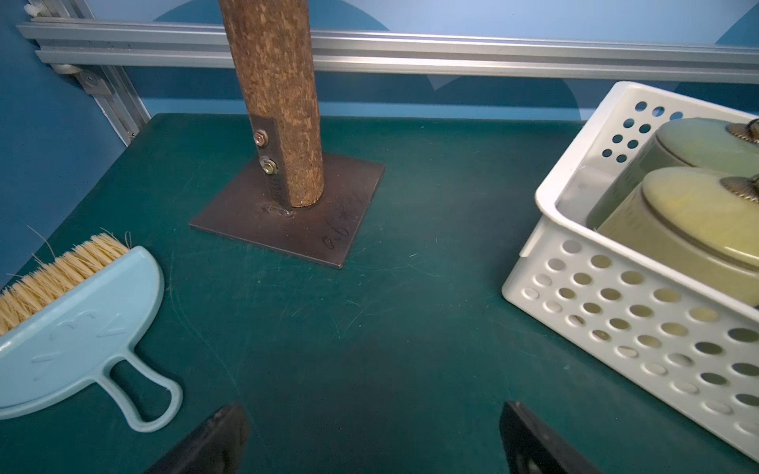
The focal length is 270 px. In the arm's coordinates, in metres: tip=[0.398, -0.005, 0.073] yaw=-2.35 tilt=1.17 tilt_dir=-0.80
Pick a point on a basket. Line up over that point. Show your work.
Basket: pixel (616, 312)
Spot straight below the gripper: (370, 438)
Offset right in the picture: about 0.136 m
Offset up in the picture: about 0.050 m
Picture right, in the arm's axes = (cos(yaw), sin(yaw)) = (cos(-2.35), sin(-2.35)) = (-0.703, -0.711)
Picture up, in the arm's axes = (-sin(yaw), cos(yaw)) = (0.711, -0.703)
Move = offset right * picture right + offset up * picture up = 0.136 * (-0.703, -0.711) + 0.050 * (0.711, -0.703) = (-0.060, -0.132) m
Target = tip + move = (0.398, -0.005) + (-0.060, -0.132) = (0.338, -0.137) m
Distance to move = sqrt((-0.060)^2 + (-0.132)^2) = 0.145 m
Lined up already (within 0.02 m)? 0.145 >= 0.02, so no
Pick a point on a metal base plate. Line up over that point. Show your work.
Metal base plate: pixel (287, 214)
Spot straight below the gripper: (370, 438)
Offset right in the picture: about -0.075 m
Offset up in the picture: about 0.156 m
Picture right, in the arm's axes = (cos(yaw), sin(yaw)) = (cos(-2.35), sin(-2.35)) = (-0.703, -0.711)
Picture up, in the arm's axes = (-sin(yaw), cos(yaw)) = (0.711, -0.703)
Move = offset right * picture right + offset up * picture up = -0.075 * (-0.703, -0.711) + 0.156 * (0.711, -0.703) = (0.164, -0.056) m
Target = tip + move = (0.398, -0.005) + (0.164, -0.056) = (0.562, -0.061) m
Distance to move = sqrt(0.164^2 + (-0.056)^2) = 0.173 m
Lined up already (within 0.02 m)? 0.173 >= 0.02, so no
